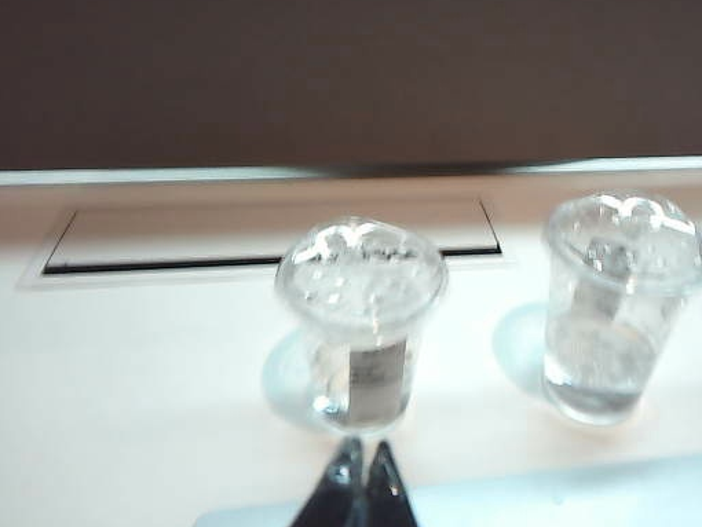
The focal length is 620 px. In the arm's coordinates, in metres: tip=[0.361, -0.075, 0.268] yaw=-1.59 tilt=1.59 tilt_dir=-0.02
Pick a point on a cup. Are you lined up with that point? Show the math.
Cup: pixel (364, 321)
Spot straight below the gripper: below the image
Error right in the image ≈ -0.022 m
Error up in the image ≈ 0.193 m
Image right, in the arm's axes = (cos(yaw), sin(yaw)) = (cos(-1.59), sin(-1.59)) = (-0.019, -1.000)
Image up, in the arm's axes = (-sin(yaw), cos(yaw)) = (1.000, -0.019)
Move = error right × image right + error up × image up = -0.022 × (-0.019, -1.000) + 0.193 × (1.000, -0.019) = (0.193, 0.018) m
New position = tip + move = (0.361, -0.075) + (0.193, 0.018) = (0.554, -0.057) m
Distance to move = √(0.193² + 0.018²) = 0.194 m
Lined up (within 0.02 m)? 0.194 ≥ 0.02, so no
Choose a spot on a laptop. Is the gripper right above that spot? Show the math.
Laptop: pixel (527, 504)
Spot straight below the gripper: below the image
Error right in the image ≈ 0.068 m
Error up in the image ≈ 0.155 m
Image right, in the arm's axes = (cos(yaw), sin(yaw)) = (cos(-1.59), sin(-1.59)) = (-0.019, -1.000)
Image up, in the arm's axes = (-sin(yaw), cos(yaw)) = (1.000, -0.019)
Move = error right × image right + error up × image up = 0.068 × (-0.019, -1.000) + 0.155 × (1.000, -0.019) = (0.154, -0.071) m
New position = tip + move = (0.361, -0.075) + (0.154, -0.071) = (0.515, -0.146) m
Distance to move = √(0.154² + (-0.071)²) = 0.170 m
Lined up (within 0.02 m)? 0.170 ≥ 0.02, so no
